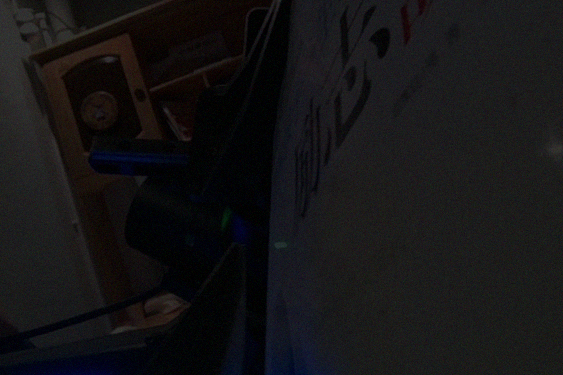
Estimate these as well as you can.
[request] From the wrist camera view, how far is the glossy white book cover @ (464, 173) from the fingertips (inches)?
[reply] 1.9
